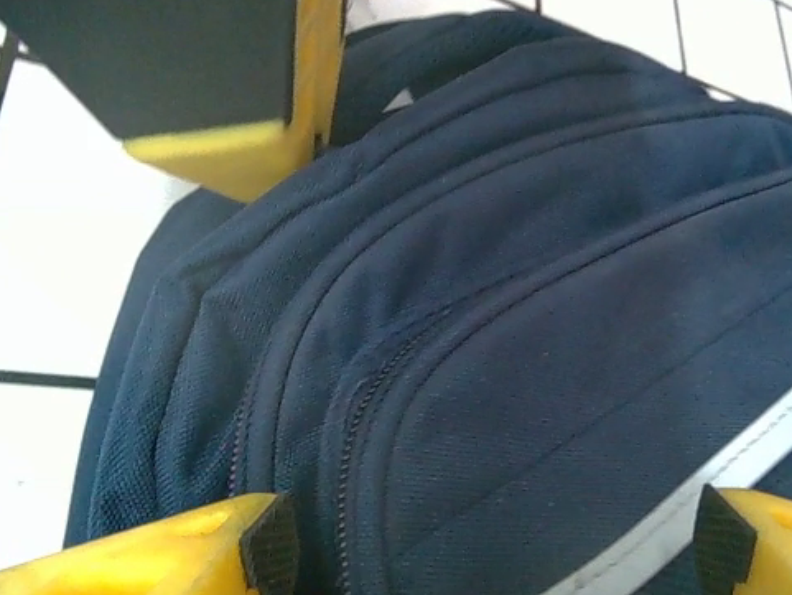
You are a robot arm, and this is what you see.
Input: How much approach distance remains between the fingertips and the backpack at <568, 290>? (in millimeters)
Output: 64 millimeters
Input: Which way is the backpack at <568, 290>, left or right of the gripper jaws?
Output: right
